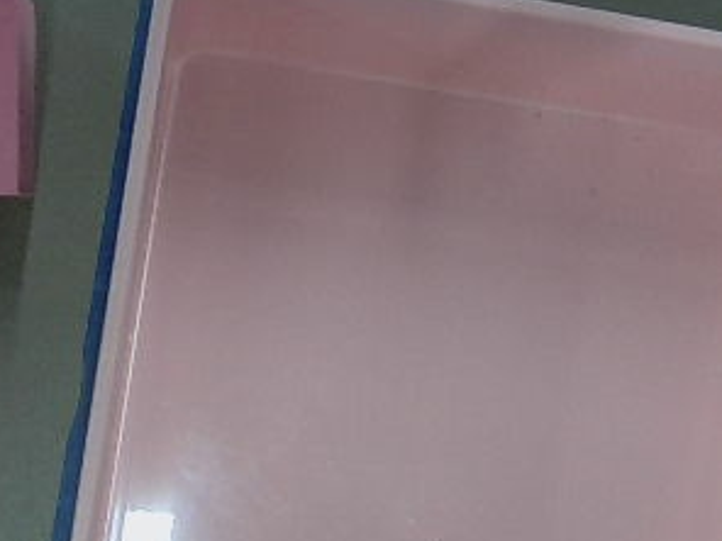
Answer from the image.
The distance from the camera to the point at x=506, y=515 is 386 mm.
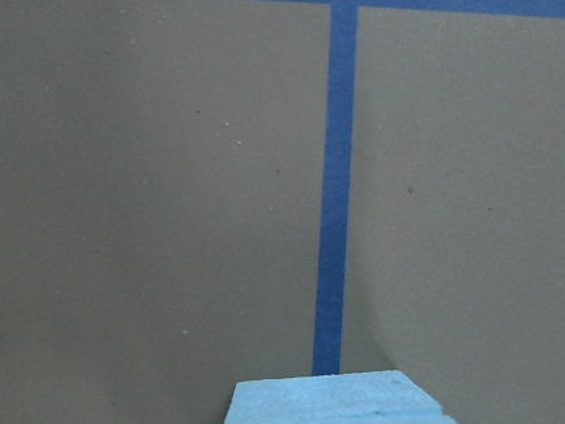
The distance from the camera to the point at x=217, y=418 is 218 mm.
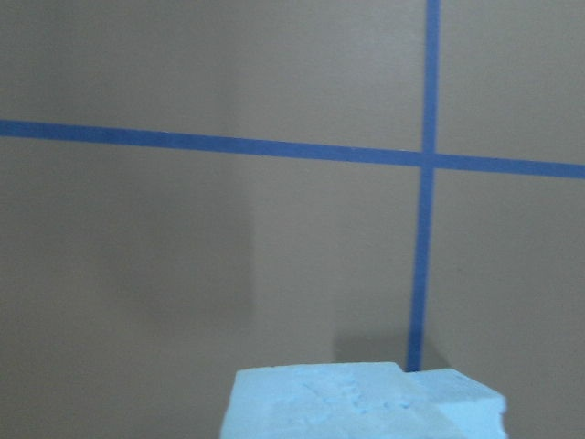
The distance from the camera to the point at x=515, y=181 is 289 mm.
